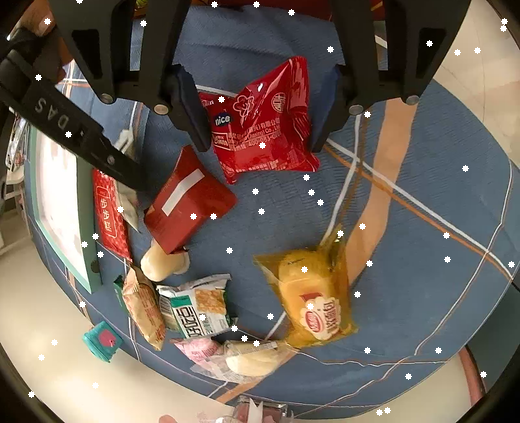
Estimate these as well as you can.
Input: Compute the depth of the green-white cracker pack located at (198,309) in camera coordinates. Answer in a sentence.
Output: The camera is 0.155 m from the green-white cracker pack located at (198,309).
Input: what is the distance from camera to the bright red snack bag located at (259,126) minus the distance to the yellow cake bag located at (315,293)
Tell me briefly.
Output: Close to -0.025 m.
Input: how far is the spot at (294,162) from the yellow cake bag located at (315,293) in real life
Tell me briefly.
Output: About 0.085 m, straight-line.
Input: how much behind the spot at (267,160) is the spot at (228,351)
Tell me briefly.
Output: Approximately 0.050 m.
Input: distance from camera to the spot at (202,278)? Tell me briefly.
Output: 0.173 m, roughly.
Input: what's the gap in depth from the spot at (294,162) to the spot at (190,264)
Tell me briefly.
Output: Roughly 0.073 m farther from the camera.
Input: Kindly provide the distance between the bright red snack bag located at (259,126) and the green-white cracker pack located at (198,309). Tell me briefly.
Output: That's roughly 0.158 m.
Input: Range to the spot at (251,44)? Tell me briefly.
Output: The camera is 0.121 m from the spot at (251,44).
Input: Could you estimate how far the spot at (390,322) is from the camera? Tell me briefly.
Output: It's about 0.156 m away.
